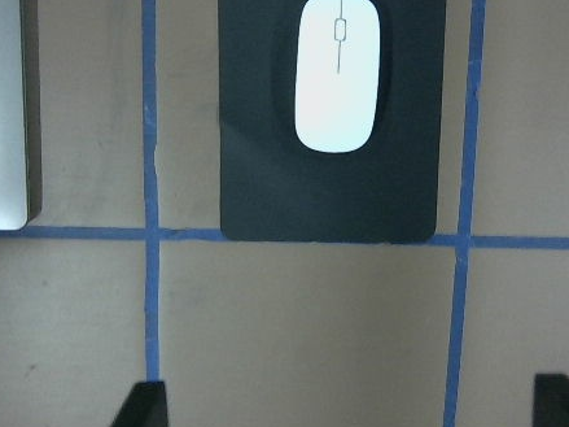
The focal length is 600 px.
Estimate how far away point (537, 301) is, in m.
0.48
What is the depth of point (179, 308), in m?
0.47
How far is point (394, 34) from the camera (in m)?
0.44
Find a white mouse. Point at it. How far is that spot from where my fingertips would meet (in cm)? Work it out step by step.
Where the fingertips would meet: pixel (347, 395), depth ≈ 16.0 cm
White mouse: pixel (338, 47), depth ≈ 42.0 cm
Ahead = object depth - fingertip depth = 42.0 - 16.0 = 26.0 cm
Right of the fingertips ≈ 1.1 cm
Down from the fingertips ≈ -14.6 cm
Total distance = √(ahead² + right² + down²) = √(26.0² + 1.1² + (-14.6)²) = 29.8 cm
